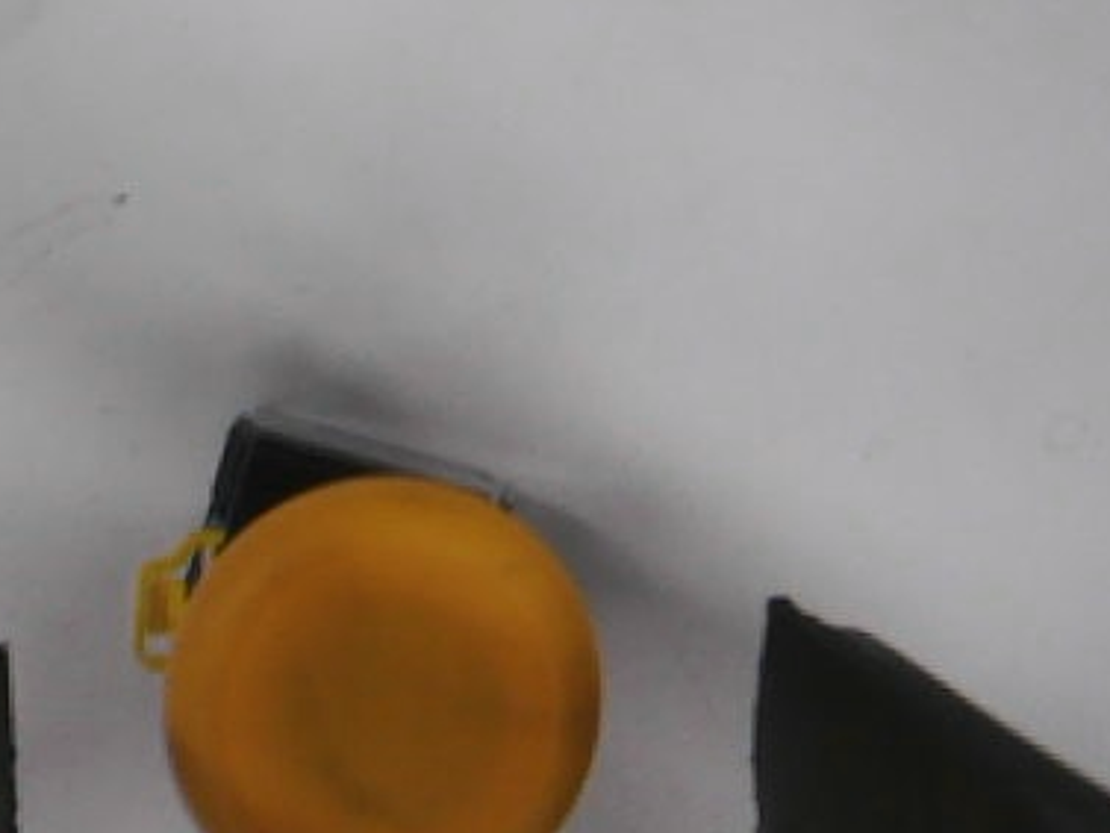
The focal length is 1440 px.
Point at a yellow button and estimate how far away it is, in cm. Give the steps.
Pixel: (387, 660)
Endpoints: (169, 699), (599, 699)
Span in pixels = 599 - 169 = 430 px
Physical span ≈ 3.8 cm
Distance from the camera = focal length × physical span / span in pixels = 1440 × 3.8 / 430 = 12.7 cm
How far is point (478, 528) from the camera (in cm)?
12.5
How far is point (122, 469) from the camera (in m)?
0.194
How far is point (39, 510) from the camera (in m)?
0.193
